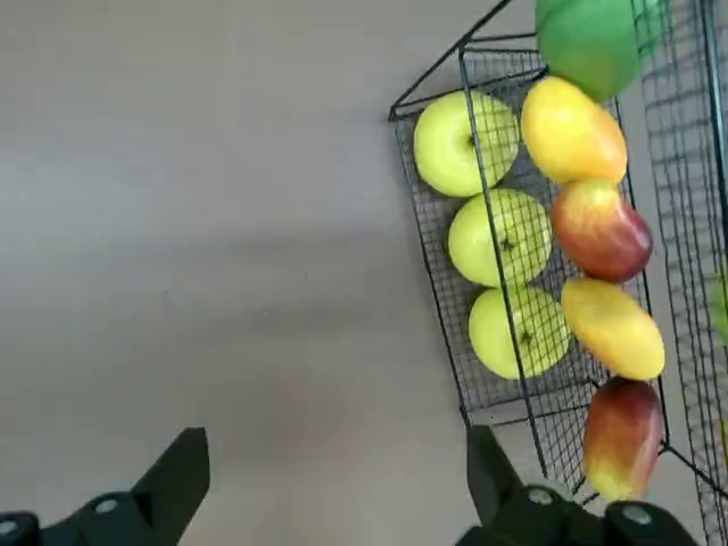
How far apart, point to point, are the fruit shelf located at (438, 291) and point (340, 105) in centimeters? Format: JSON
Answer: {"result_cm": 26.1}
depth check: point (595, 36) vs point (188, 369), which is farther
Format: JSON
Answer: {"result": "point (188, 369)"}
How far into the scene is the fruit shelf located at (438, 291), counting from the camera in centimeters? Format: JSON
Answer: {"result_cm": 56.6}
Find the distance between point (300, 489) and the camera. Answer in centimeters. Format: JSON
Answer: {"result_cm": 61.5}
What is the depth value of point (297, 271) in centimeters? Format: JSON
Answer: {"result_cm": 56.8}
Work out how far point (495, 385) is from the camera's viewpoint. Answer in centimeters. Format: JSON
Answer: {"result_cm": 58.1}
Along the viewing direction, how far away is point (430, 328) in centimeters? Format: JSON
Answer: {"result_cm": 57.5}
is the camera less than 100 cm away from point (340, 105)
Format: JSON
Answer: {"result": true}
